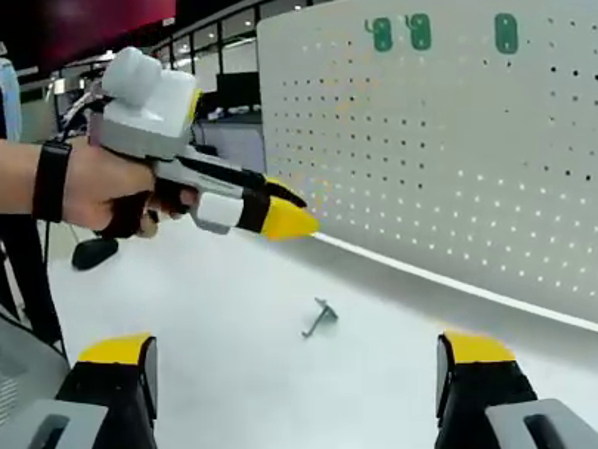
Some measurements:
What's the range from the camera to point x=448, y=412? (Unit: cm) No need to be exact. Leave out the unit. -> 7
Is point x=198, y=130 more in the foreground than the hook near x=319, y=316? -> Nope
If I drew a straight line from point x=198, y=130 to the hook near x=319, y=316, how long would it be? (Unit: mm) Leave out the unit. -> 2673
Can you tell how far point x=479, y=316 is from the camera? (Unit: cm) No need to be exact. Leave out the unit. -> 32
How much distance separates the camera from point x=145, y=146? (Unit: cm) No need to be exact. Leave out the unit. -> 19
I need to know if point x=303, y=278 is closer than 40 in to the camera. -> Yep
